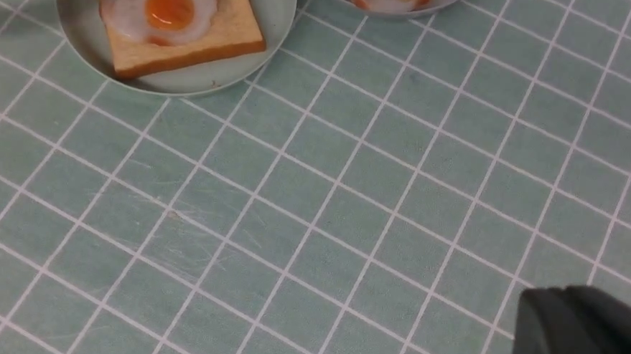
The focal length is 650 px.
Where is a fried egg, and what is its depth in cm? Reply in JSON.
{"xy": [158, 8], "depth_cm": 50.5}
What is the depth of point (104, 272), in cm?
45.7
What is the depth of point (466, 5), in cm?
56.0
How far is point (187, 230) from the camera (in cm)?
47.2
